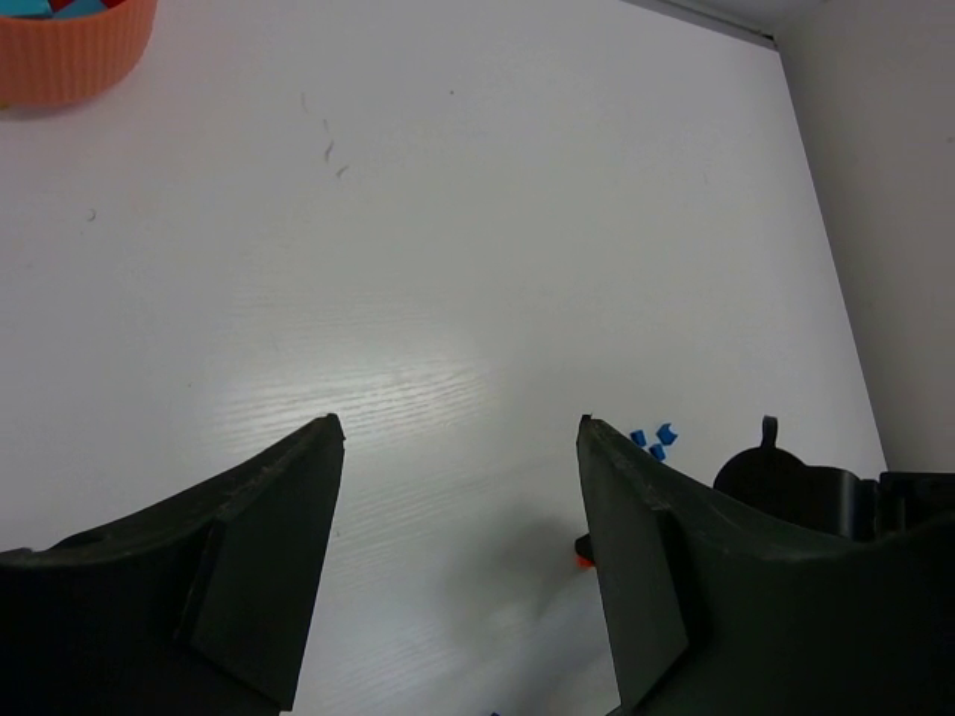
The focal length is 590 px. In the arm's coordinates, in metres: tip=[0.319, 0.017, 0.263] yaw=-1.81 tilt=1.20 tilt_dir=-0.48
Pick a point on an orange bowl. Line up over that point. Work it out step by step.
Orange bowl: at (57, 63)
Where the gripper would land: (257, 483)
Gap right in the image: about -0.127 m
Gap up in the image: about 0.201 m
Image right, in the arm's axes = (cos(yaw), sin(yaw)) = (cos(-1.81), sin(-1.81)) = (-0.237, -0.972)
Image up, in the arm's axes = (-sin(yaw), cos(yaw)) = (0.972, -0.237)
Move = gap right * image right + gap up * image up = -0.127 * (-0.237, -0.972) + 0.201 * (0.972, -0.237) = (0.225, 0.076) m
Goal = tip + move = (0.319, 0.017) + (0.225, 0.076) = (0.544, 0.093) m
Distance to move = sqrt(0.225^2 + 0.076^2) = 0.237 m
Lined up to begin with (within 0.02 m)? 0.237 >= 0.02, so no
